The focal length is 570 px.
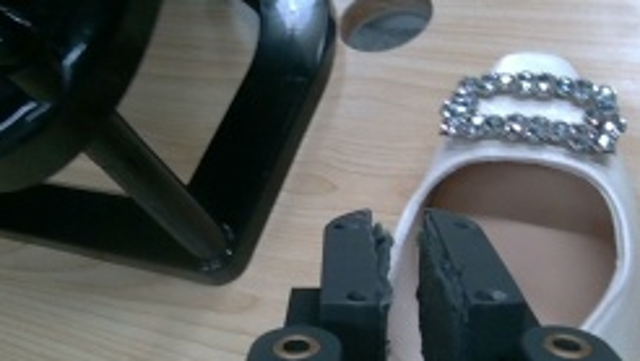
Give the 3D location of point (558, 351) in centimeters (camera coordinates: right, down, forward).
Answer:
(3.0, 2.2, 6.9)

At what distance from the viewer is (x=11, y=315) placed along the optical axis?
0.858ft

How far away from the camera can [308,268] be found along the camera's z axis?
225mm

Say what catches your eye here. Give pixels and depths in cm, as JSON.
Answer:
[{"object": "rhinestone buckle", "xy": [532, 115], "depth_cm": 18.2}, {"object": "grey round disc", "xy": [388, 16], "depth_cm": 31.0}]

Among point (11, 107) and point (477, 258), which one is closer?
point (477, 258)

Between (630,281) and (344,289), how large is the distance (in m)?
0.11

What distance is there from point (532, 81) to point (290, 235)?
0.11 meters

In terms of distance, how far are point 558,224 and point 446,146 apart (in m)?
0.05

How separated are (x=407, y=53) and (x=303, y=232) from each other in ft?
0.35

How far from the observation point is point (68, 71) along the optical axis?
0.16 m

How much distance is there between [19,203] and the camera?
28.7 cm

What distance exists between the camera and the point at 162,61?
33.5cm

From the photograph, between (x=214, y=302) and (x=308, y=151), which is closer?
(x=214, y=302)

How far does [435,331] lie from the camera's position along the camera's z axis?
0.288 feet

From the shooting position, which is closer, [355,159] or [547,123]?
[547,123]

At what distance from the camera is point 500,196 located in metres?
0.20

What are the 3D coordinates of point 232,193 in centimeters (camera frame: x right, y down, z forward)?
(-3.7, 0.6, 24.4)

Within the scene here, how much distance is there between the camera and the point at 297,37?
0.29 m
